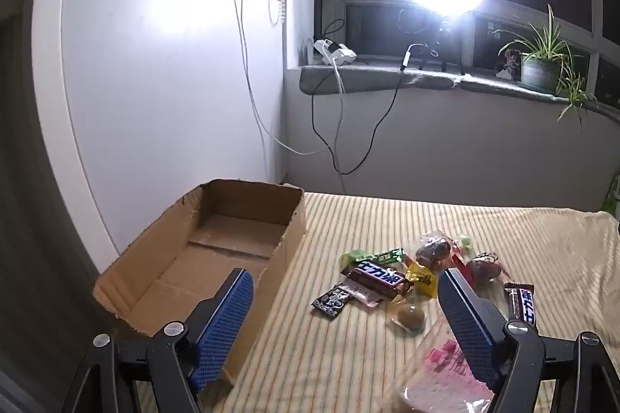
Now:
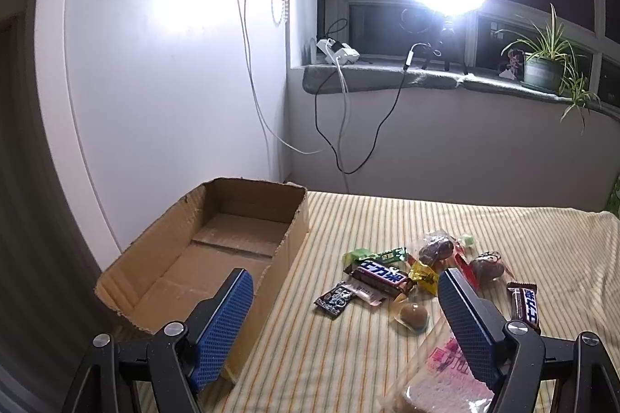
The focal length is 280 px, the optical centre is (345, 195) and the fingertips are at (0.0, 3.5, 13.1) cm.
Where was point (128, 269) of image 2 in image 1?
[125, 271]
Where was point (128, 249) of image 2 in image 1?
[126, 252]
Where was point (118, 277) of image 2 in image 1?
[115, 279]
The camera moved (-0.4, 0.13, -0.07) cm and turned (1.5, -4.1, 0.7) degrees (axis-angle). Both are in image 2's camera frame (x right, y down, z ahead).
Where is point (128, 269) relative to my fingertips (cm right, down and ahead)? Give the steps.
Match in image 1: (125, 271)
Lens distortion: too large to triangulate
Estimated depth: about 23.4 cm
Right of the camera: about -24.2 cm
Down from the camera: about 8.3 cm
Offset = (right, down, depth) - fingertips = (-24.2, 8.3, 23.4) - (0.0, 3.5, 13.1) = (-24.2, 4.8, 10.3) cm
If I closed now, would that point be between the fingertips? no
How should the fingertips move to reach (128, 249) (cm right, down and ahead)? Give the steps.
Match in image 1: (126, 252)
Lens distortion: too large to triangulate
Estimated depth: about 23.9 cm
Right of the camera: about -24.2 cm
Down from the camera: about 6.1 cm
Offset = (right, down, depth) - fingertips = (-24.2, 6.1, 23.9) - (0.0, 3.5, 13.1) = (-24.2, 2.6, 10.8) cm
If I closed now, would that point be between the fingertips? no
